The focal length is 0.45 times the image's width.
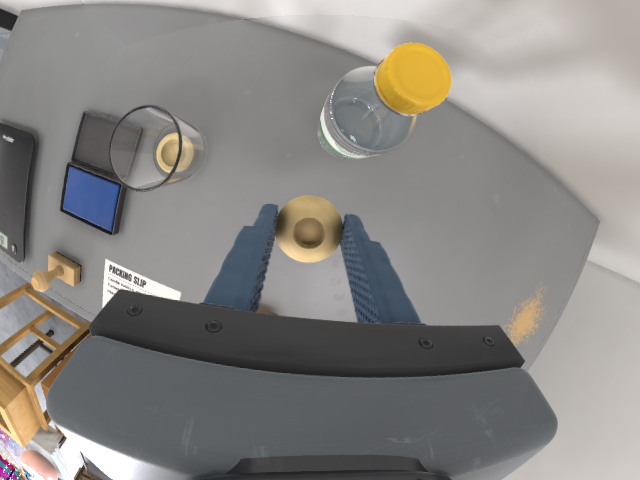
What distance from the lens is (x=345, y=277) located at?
13.88 inches

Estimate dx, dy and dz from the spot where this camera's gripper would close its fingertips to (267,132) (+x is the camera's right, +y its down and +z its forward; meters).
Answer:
(-0.052, -0.110, 0.097)

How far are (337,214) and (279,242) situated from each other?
0.150 feet

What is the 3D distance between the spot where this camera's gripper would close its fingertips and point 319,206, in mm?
19

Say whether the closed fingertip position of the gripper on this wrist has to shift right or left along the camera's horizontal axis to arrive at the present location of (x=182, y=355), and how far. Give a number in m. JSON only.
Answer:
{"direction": "left", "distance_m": 0.025}

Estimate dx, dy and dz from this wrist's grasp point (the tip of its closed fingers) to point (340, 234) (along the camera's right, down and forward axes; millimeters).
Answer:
(22, 7, -4)

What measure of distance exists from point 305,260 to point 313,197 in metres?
0.045

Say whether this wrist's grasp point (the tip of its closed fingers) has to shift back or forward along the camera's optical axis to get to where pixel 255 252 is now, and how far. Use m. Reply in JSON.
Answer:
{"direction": "back", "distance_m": 0.077}

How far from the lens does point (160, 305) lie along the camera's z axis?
2.81 inches

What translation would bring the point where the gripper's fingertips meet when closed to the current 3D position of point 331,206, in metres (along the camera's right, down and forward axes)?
(0.015, -0.012, -0.008)

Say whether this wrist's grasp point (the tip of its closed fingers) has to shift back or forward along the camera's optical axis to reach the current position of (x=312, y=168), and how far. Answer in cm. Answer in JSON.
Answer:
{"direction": "forward", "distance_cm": 11.0}

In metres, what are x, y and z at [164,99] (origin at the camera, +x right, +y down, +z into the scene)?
(-0.188, -0.170, 0.283)

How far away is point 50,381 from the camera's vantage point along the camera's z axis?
2.024 feet

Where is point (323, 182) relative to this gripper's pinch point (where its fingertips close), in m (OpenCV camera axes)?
(0.011, -0.054, 0.115)

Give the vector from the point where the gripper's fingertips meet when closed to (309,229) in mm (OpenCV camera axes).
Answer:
(0, 4, -6)

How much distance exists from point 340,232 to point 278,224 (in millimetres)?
44

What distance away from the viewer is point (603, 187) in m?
0.258

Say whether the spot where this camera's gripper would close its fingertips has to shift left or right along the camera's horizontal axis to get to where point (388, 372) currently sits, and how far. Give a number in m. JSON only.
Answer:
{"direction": "right", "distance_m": 0.024}

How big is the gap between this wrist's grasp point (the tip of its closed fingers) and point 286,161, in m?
0.135

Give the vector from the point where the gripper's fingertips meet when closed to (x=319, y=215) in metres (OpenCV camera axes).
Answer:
(0.007, -0.005, -0.016)
